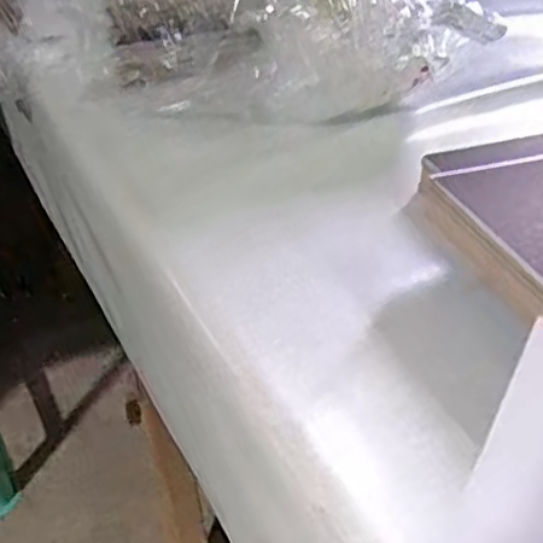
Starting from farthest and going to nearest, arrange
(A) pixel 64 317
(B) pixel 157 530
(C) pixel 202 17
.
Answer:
1. (A) pixel 64 317
2. (B) pixel 157 530
3. (C) pixel 202 17

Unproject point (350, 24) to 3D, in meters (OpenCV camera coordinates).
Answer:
(0.071, -0.223, 0.687)

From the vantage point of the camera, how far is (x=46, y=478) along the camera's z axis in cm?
131.8

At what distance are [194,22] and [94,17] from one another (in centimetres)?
13.3

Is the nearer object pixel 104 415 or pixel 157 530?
pixel 157 530

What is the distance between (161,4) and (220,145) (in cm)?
15.4

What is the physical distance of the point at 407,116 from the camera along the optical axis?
29.81 inches

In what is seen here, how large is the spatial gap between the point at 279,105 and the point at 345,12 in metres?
0.10

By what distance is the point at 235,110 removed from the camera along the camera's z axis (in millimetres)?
730

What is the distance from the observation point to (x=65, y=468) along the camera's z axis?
1.31m

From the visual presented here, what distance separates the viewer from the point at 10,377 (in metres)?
1.36

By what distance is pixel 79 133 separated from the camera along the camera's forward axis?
768mm

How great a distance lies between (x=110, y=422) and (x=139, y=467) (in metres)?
0.11

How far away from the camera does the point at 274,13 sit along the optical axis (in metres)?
0.67

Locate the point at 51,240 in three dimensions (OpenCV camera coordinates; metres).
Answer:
(-0.349, -0.049, 1.236)

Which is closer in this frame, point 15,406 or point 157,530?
point 157,530

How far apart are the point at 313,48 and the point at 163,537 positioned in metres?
0.82

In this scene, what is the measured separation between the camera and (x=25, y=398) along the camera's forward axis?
4.544 feet

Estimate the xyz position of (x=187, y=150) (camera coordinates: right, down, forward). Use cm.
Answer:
(-8.1, -11.8, 75.1)

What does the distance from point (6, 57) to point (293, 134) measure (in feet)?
1.04

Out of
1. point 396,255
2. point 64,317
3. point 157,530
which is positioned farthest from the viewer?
point 64,317

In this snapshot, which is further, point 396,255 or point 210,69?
point 210,69

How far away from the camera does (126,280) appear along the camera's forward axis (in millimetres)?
749
